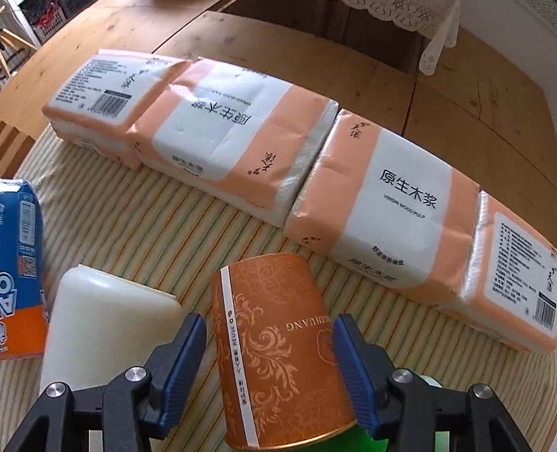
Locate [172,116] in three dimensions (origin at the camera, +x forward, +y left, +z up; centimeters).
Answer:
(15.7, 6.4, 6.8)

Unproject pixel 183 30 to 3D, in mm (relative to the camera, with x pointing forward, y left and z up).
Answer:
(691, 283, 612)

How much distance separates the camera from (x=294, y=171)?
0.150 metres

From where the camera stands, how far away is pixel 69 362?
89 mm

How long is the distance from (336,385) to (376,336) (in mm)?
80

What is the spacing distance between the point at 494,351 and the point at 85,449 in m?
0.263

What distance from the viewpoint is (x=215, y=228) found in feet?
0.604

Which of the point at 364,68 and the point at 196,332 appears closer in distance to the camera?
the point at 196,332

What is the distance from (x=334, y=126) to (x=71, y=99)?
0.199 metres

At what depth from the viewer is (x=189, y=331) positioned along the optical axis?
0.099m

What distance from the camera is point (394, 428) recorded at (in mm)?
60

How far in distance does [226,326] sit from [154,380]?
51 mm

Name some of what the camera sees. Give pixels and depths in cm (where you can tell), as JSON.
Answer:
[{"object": "blue-orange cup", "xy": [7, 268]}, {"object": "orange patterned cup", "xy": [280, 350], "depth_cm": 10.8}, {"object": "white cup", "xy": [100, 332], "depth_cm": 9.6}]

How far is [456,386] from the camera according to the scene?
0.158 m

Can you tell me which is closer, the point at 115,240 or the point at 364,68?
the point at 115,240

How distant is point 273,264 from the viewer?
0.130 metres

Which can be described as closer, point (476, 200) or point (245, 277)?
point (245, 277)

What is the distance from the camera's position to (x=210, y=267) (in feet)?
0.578
